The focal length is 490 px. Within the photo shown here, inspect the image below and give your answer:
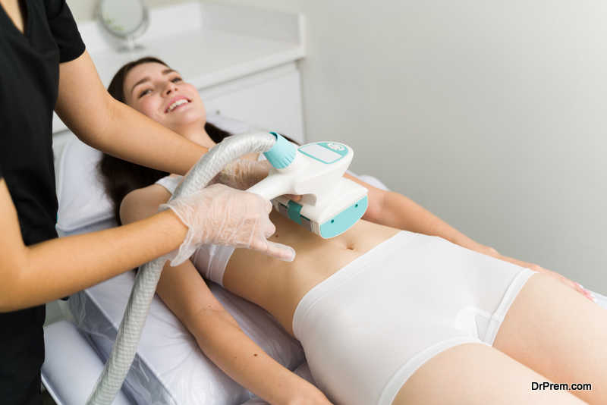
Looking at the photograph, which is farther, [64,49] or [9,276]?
[64,49]

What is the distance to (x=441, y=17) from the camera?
1.75 metres

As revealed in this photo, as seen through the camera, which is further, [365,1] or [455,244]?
[365,1]

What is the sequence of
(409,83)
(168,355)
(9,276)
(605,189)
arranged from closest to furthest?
(9,276) → (168,355) → (605,189) → (409,83)

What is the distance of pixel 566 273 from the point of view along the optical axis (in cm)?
175

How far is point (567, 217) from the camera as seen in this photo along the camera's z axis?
1.67 meters

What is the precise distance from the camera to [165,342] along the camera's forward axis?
1206 mm

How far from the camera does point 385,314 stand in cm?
99

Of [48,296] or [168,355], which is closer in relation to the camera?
[48,296]

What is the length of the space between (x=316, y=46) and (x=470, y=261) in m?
1.52

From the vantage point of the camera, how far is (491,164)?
1.80m

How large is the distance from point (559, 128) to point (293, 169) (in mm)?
1078

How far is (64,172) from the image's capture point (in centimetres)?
170

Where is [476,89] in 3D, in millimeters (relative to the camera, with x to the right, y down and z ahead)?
(621, -404, 1747)

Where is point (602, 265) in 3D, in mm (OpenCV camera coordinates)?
(1010, 214, 1649)

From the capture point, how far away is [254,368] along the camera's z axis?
3.34 feet

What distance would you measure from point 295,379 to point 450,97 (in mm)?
1275

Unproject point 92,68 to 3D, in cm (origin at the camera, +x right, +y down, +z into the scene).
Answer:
(-41, -26, 95)

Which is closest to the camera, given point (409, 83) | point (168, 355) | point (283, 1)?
point (168, 355)

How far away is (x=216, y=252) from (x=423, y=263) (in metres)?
0.53

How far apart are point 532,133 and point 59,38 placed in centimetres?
145

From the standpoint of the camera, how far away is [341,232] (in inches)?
42.1

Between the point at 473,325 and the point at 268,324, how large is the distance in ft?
1.75
